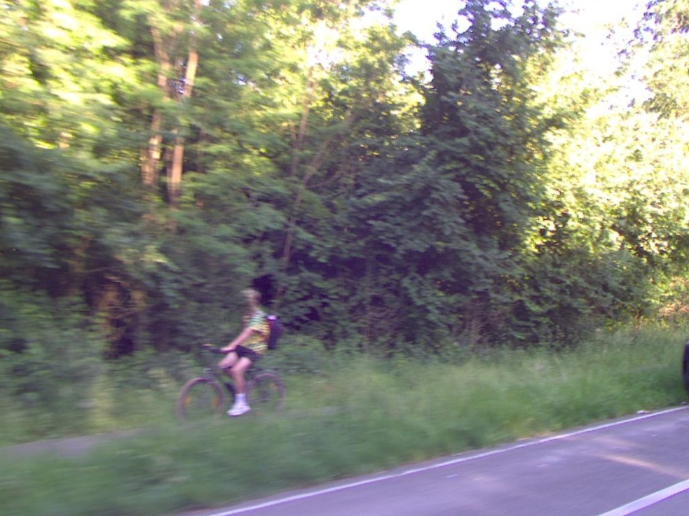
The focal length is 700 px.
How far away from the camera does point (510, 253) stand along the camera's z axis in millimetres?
14845

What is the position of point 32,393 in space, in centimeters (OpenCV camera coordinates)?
(-392, 163, 836)

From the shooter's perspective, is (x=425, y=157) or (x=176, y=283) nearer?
(x=176, y=283)

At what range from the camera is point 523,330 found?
19.3m

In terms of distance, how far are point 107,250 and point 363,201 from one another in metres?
6.39

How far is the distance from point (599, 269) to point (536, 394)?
1237 cm

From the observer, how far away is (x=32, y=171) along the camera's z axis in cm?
832

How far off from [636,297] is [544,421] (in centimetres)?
1574

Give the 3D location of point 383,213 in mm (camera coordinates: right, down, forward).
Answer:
(808, -930, 15342)

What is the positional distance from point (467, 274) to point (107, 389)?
9224mm

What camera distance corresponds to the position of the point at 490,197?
649 inches

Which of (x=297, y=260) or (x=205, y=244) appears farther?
(x=297, y=260)

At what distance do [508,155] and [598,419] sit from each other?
318 inches

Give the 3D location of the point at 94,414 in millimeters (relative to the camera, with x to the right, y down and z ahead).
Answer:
(-3222, 1935, 8638)

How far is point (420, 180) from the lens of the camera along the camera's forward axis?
14.1 meters

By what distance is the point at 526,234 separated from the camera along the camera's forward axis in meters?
18.0

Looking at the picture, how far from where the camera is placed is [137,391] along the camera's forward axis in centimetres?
983

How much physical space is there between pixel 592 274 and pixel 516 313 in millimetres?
2987

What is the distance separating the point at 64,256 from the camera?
13.0m

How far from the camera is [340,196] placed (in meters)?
16.1

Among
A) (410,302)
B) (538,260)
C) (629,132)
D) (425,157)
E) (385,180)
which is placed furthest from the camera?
(629,132)

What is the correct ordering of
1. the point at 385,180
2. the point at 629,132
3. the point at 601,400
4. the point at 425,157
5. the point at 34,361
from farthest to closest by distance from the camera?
the point at 629,132, the point at 385,180, the point at 425,157, the point at 601,400, the point at 34,361

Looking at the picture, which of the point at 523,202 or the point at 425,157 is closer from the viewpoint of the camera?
the point at 425,157
